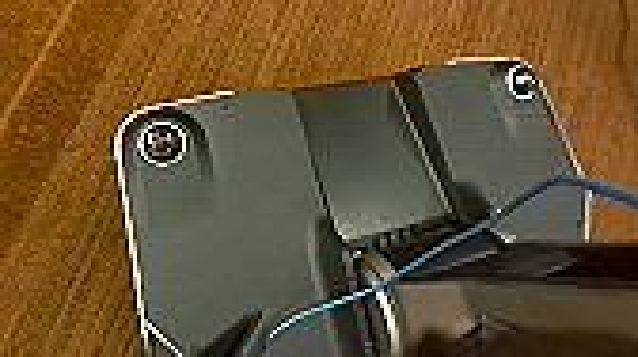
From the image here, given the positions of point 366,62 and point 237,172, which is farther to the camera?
point 366,62

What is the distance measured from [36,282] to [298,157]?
0.530m

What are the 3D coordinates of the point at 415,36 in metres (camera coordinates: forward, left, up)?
(0.873, -0.246, 0.362)

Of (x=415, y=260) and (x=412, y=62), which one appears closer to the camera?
(x=415, y=260)

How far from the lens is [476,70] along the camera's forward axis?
55.1cm

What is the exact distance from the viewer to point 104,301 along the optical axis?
61.9cm

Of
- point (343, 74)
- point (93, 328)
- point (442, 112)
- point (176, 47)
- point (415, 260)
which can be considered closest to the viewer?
point (415, 260)

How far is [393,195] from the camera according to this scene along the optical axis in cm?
48.7

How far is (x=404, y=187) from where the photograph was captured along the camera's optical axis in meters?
0.497

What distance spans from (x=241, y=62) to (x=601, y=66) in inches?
41.57

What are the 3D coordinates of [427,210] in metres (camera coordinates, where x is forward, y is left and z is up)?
(0.493, -0.155, -0.046)

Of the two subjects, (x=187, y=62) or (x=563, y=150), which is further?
(x=187, y=62)

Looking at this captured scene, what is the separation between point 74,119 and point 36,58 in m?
0.134

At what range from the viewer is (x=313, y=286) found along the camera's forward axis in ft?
1.293

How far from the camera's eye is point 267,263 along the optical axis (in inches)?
15.54

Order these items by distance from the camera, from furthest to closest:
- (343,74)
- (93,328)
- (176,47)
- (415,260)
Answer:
(343,74)
(176,47)
(93,328)
(415,260)

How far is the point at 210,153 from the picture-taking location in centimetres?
41.6

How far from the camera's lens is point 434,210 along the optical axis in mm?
496

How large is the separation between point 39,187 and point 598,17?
150.9 cm

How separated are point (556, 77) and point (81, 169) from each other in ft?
3.927

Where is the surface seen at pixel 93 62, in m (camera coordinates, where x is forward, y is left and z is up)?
(0.666, 0.436, 0.225)

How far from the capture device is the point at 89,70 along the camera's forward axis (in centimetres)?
66.1

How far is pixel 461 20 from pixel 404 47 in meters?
0.200
